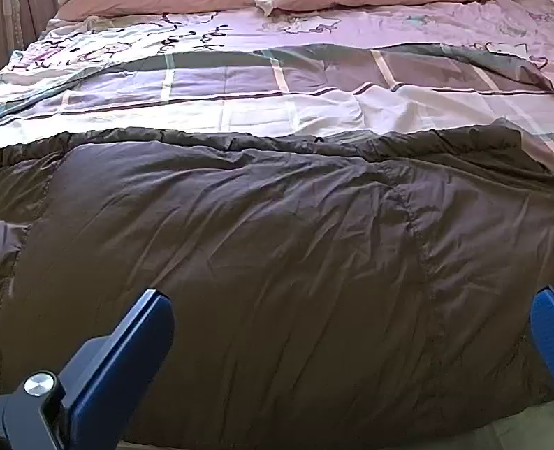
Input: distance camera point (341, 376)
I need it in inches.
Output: Roughly 9.3 in.
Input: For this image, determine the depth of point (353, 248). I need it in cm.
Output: Roughly 25.7 cm.
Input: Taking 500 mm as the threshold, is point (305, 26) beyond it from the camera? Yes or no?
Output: Yes.
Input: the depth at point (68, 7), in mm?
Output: Roughly 1112 mm.
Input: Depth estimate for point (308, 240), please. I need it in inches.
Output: Roughly 10.2 in.
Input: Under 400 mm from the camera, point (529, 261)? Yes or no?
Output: Yes.
